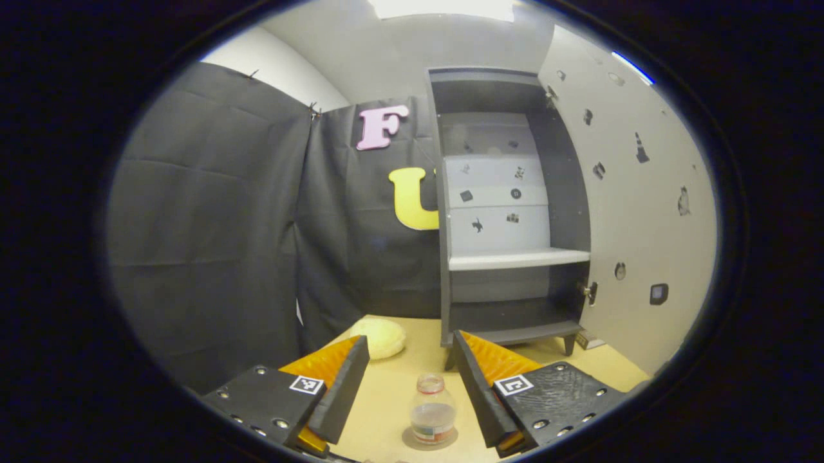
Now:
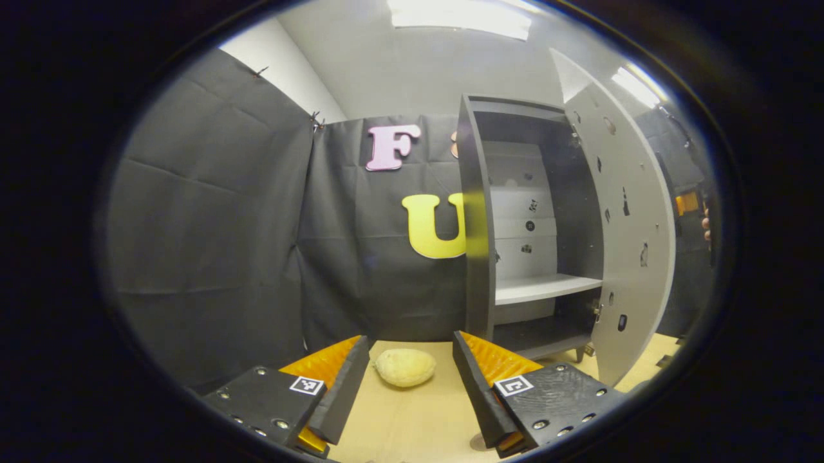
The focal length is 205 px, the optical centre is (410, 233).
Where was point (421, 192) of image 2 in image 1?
[407, 166]
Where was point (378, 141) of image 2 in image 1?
[368, 123]
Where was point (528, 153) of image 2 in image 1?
[514, 122]
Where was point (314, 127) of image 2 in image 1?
[312, 115]
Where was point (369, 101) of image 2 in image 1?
[368, 87]
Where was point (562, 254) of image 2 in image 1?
[554, 224]
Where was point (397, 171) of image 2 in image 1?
[386, 148]
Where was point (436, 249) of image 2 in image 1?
[421, 220]
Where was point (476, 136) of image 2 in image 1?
[433, 105]
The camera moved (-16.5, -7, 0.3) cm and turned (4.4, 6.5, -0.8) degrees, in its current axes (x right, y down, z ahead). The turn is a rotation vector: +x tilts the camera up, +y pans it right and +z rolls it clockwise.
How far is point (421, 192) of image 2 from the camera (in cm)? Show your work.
In image 1: (407, 166)
Lens distortion: too large to triangulate
Depth ≈ 93.5 cm
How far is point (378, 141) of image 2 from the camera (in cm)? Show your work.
In image 1: (368, 123)
Lens distortion: too large to triangulate
Depth ≈ 102.0 cm
